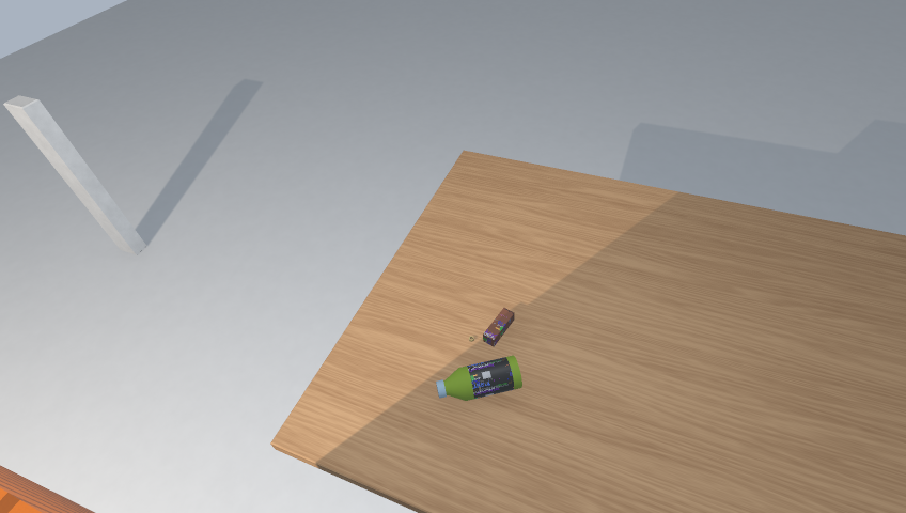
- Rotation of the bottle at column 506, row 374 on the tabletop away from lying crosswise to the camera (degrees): 13
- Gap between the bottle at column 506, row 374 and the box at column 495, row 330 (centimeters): 4.8
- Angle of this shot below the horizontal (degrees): 47
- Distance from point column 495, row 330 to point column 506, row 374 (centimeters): 11.6
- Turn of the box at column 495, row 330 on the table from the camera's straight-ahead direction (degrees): 39
